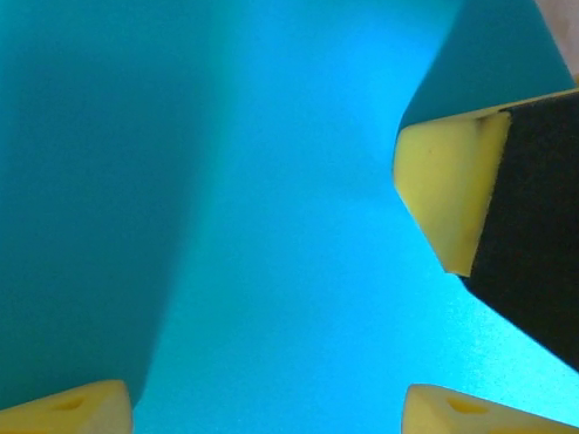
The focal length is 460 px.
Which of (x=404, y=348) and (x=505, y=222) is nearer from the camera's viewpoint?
(x=505, y=222)

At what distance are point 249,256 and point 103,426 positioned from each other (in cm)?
4.7

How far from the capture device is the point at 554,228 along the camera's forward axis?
0.265 ft

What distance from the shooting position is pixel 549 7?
0.214m

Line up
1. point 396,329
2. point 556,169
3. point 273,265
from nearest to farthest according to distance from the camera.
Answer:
point 556,169 → point 273,265 → point 396,329

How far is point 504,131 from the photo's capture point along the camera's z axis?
3.25 inches

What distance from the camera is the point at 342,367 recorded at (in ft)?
0.413

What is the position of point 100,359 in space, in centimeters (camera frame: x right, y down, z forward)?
(-3.7, 2.8, 8.8)

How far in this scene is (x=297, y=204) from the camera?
11.4cm

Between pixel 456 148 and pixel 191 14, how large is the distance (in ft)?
0.195

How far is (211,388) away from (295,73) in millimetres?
76

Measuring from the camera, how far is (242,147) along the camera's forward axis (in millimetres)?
104

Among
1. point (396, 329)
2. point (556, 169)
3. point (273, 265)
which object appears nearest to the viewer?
point (556, 169)

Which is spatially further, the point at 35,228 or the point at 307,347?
the point at 307,347

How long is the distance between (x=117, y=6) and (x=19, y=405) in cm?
7.4

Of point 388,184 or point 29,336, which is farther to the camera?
point 388,184

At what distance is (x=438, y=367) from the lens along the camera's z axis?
14.3 centimetres

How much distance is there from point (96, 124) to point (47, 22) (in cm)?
1.9

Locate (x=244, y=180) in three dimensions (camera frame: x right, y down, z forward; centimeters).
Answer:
(-1.0, -0.8, 10.5)

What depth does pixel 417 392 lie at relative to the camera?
86 mm

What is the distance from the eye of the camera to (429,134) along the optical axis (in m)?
0.103

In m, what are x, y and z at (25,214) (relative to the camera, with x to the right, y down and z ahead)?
(-0.047, -0.001, 0.079)

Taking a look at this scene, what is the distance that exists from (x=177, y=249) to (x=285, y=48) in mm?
52
